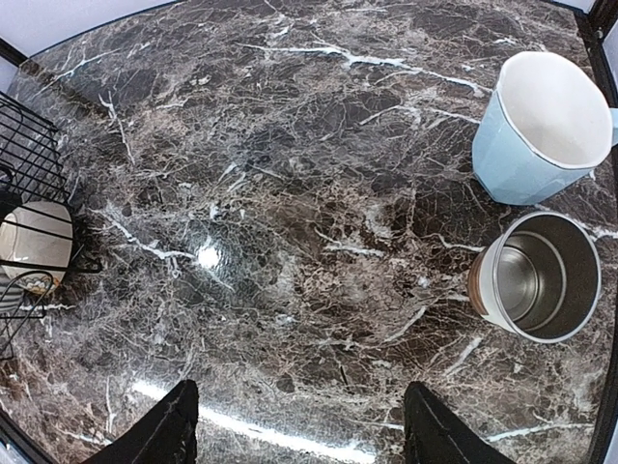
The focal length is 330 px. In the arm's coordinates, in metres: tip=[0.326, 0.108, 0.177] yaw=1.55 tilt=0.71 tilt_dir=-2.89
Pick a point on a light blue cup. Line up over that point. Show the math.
Light blue cup: pixel (547, 130)
Going straight down, the gripper lands at: (349, 344)
Error right in the image: about 0.171 m
Error up in the image: about 0.150 m
Image right, in the arm's axes = (cos(yaw), sin(yaw)) = (cos(1.55), sin(1.55)) = (0.021, 1.000)
Image up, in the arm's axes = (-sin(yaw), cos(yaw)) = (-1.000, 0.021)
Move = error right * image right + error up * image up = 0.171 * (0.021, 1.000) + 0.150 * (-1.000, 0.021) = (-0.146, 0.174) m
New position = tip + move = (0.326, 0.108) + (-0.146, 0.174) = (0.180, 0.282) m
Distance to move = sqrt((-0.146)^2 + 0.174^2) = 0.227 m
Lined up before moving (within 0.02 m)? 0.227 >= 0.02, so no
